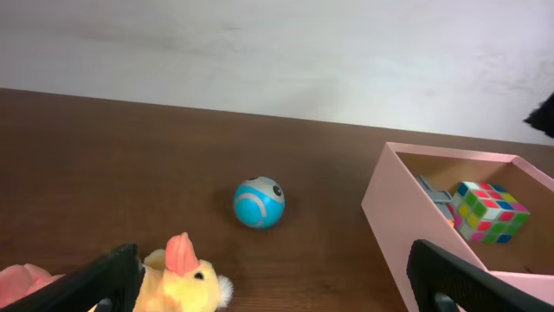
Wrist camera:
If the blue-striped ball were nudged slightly to the left in the image, would the gap between it and the multicoloured cube seen at 491,216 in the photo shrink?
Answer: no
Suppose the multicoloured cube seen at 491,216 is moved to where the blue-striped ball now sits. Which way does it go in the image, right or left?
Answer: left
